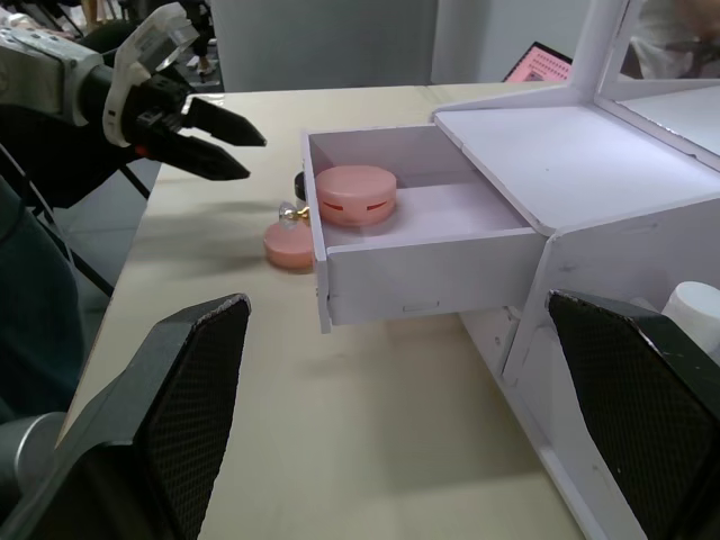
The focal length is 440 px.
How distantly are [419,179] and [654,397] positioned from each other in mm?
277

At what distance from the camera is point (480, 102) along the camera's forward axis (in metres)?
0.319

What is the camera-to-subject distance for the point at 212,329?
0.077 m

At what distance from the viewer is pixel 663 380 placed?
66mm

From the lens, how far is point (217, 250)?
38.0 cm

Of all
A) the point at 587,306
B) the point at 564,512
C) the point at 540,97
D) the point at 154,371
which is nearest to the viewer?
the point at 154,371

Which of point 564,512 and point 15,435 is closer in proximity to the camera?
point 564,512

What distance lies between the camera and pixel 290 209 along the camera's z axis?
0.263 meters

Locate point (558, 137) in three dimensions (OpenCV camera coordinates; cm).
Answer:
(12.8, -8.2, 28.1)

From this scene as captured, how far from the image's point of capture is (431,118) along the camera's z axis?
12.58 inches

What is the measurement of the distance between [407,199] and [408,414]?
0.468ft

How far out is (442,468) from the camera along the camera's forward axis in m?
0.232

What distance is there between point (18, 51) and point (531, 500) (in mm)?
454

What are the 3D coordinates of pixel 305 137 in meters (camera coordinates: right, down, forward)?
(-0.037, -0.086, 0.296)

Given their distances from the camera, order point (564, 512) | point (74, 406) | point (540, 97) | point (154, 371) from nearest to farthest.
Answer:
point (154, 371) < point (564, 512) < point (74, 406) < point (540, 97)

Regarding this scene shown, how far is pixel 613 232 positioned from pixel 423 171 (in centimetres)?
15.5

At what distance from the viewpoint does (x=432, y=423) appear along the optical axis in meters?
0.252

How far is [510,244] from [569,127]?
0.138m

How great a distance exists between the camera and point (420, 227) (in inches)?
11.04

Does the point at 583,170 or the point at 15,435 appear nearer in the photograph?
the point at 583,170

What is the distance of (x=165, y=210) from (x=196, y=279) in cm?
11.8

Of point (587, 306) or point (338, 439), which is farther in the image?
point (338, 439)

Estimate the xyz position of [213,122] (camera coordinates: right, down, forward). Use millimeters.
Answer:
(-134, -131, 399)
